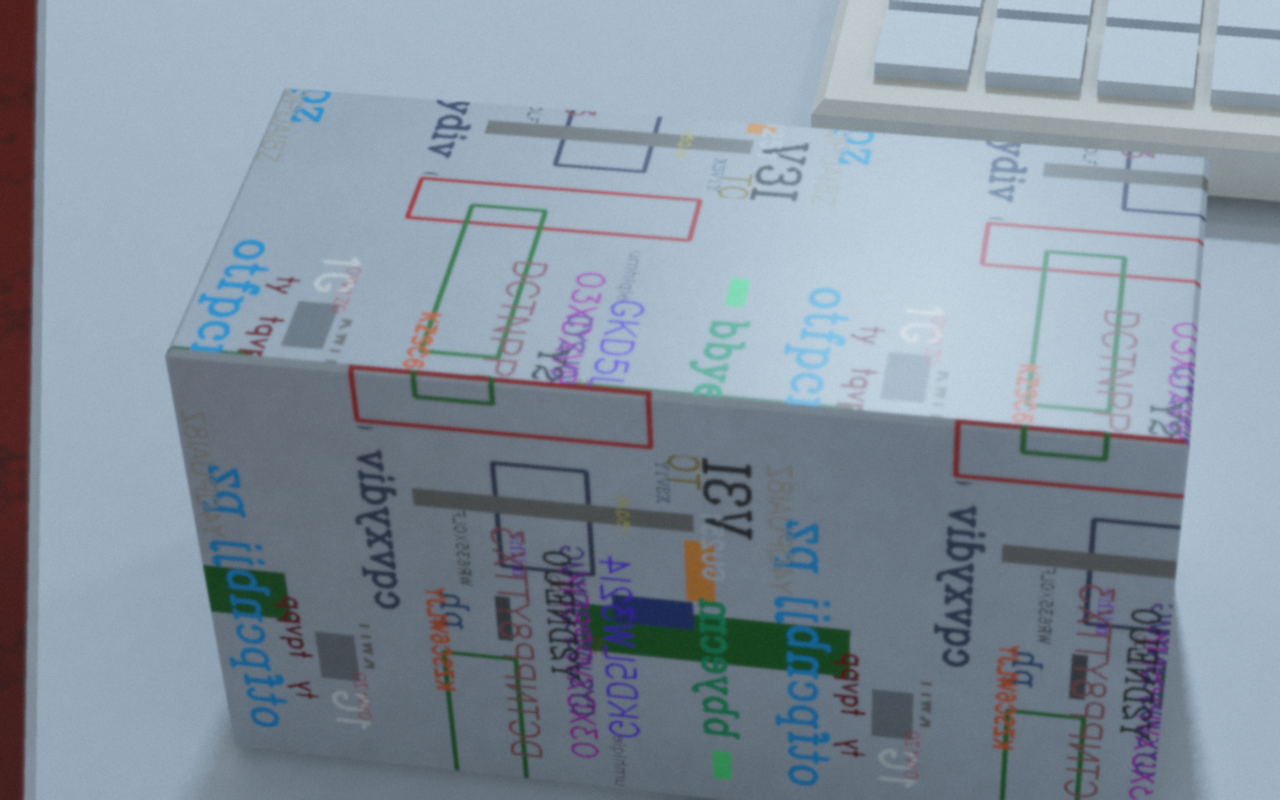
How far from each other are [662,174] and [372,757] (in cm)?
9.3

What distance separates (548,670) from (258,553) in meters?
0.042

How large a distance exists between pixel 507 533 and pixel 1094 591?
76 millimetres

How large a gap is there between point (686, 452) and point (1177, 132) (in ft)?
0.541

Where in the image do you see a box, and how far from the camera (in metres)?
(695, 450), 0.391 metres

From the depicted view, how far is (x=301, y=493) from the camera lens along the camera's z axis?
0.408 meters

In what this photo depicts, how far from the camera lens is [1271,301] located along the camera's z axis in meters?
0.511

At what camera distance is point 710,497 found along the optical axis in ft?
1.298

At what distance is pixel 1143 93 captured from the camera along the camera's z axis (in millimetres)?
530

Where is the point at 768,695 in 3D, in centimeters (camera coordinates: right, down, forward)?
(1.7, 3.9, 41.8)

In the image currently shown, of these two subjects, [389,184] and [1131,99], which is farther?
[1131,99]

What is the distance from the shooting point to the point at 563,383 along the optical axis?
388 mm

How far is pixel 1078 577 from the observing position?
394 mm

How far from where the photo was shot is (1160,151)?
525mm

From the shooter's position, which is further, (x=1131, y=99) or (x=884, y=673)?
(x=1131, y=99)

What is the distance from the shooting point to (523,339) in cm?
39.5

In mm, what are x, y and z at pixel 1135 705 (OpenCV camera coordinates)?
(64, 40, 407)

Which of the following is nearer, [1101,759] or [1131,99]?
[1101,759]
